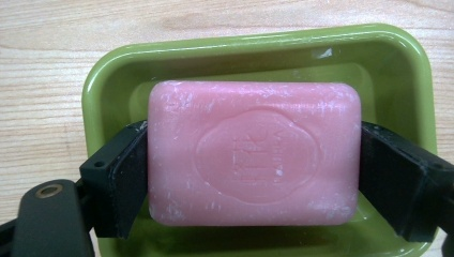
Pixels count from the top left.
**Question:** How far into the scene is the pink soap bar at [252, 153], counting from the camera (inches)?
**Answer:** About 2.9in

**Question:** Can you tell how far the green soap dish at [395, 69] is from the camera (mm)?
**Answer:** About 91mm

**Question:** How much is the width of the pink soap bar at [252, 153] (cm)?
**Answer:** About 4.6cm

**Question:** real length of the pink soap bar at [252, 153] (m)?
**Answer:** About 0.069m

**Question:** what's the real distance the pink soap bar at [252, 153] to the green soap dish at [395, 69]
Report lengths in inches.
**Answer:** About 2.7in

